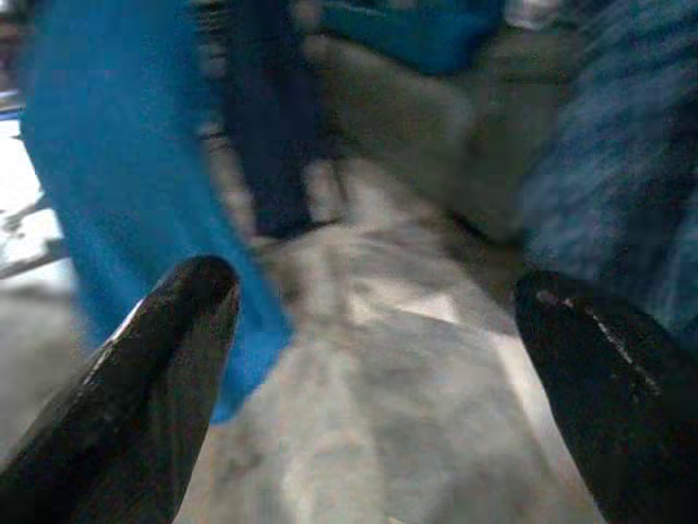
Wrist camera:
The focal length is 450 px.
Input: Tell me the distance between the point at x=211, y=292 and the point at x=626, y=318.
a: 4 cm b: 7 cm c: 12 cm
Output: b
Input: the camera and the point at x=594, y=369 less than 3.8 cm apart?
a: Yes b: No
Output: b
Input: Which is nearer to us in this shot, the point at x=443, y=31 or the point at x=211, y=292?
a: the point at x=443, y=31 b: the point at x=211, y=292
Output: b
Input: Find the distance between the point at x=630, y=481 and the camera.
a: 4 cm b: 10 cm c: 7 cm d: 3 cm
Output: c
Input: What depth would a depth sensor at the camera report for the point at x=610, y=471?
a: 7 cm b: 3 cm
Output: a
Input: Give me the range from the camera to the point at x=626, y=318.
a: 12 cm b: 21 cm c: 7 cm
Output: c
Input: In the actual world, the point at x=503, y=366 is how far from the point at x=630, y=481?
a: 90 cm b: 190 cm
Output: a
